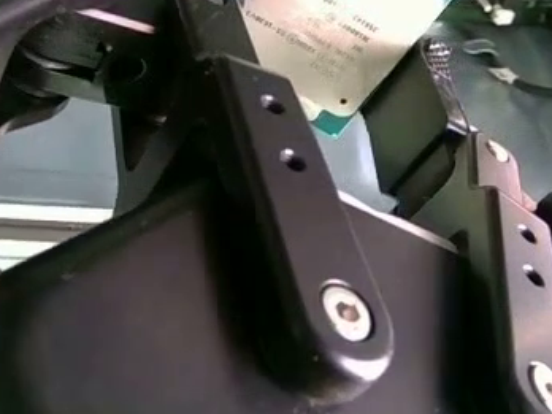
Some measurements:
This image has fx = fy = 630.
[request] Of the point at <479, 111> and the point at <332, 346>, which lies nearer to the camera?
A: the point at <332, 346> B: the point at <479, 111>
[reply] A
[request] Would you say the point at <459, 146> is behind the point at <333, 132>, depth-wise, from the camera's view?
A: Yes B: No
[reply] B
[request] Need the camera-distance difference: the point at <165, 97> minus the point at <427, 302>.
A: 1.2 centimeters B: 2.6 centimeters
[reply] B
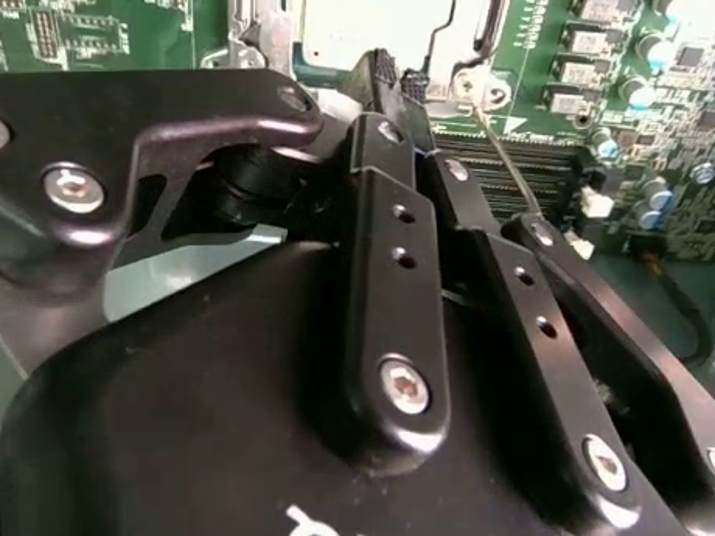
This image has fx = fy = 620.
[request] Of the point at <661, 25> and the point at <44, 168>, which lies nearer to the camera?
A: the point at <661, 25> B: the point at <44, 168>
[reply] B
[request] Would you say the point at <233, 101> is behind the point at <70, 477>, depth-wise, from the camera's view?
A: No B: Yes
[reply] B
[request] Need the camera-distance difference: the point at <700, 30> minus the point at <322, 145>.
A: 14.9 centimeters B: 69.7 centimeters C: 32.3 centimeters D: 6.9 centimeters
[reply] D
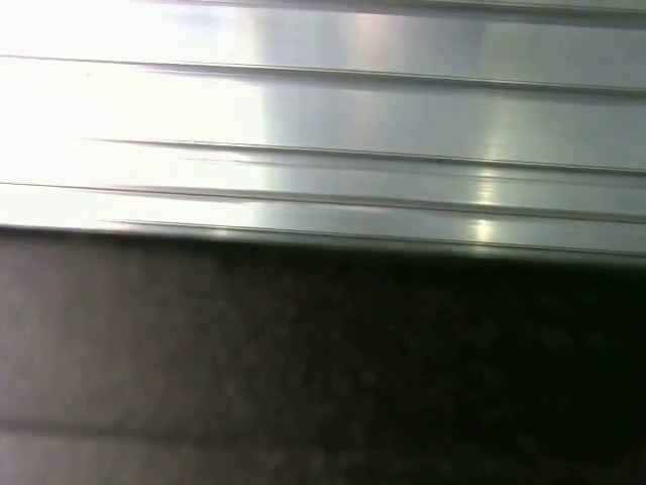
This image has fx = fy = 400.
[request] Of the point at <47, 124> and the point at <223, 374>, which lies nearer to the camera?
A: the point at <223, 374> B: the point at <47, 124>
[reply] A
